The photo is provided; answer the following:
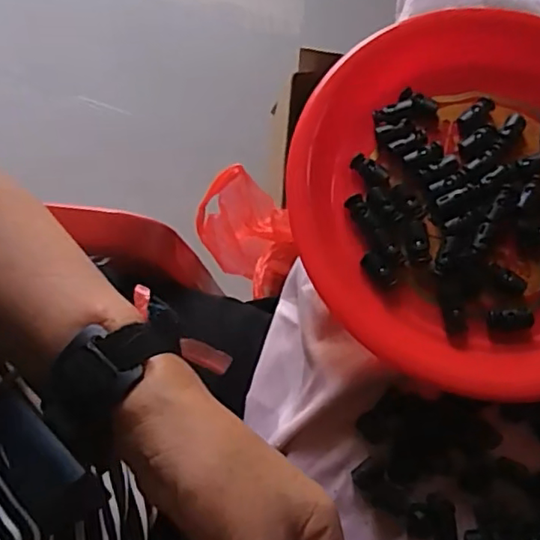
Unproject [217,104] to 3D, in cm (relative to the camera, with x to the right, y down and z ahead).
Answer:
(-22.9, -73.6, 267.2)

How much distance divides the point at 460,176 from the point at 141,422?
251 millimetres

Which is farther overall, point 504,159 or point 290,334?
point 290,334

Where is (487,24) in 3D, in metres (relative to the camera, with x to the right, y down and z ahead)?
(0.149, -0.167, 0.400)

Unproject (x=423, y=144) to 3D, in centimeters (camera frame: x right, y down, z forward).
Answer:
(10.2, -8.3, 38.7)

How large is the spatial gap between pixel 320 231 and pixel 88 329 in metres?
0.159

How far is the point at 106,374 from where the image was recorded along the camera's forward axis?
0.869ft

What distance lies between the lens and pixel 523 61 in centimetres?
39.8

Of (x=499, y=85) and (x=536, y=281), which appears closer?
(x=536, y=281)

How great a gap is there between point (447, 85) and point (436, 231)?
110mm

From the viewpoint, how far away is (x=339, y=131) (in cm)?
38.8

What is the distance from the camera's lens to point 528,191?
37.3 centimetres

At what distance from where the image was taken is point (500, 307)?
356mm

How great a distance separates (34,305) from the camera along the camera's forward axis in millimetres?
276

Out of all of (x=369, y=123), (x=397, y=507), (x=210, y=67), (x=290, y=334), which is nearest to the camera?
(x=397, y=507)

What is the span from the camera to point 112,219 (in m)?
0.422

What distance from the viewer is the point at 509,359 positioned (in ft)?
1.130

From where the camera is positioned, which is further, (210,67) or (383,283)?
(210,67)

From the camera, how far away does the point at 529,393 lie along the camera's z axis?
32.5 cm

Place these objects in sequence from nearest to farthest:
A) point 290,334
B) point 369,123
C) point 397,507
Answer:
point 397,507 → point 369,123 → point 290,334

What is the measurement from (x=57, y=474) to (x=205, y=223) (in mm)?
427

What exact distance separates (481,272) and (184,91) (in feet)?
8.186

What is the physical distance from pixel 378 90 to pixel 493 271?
14.6 cm
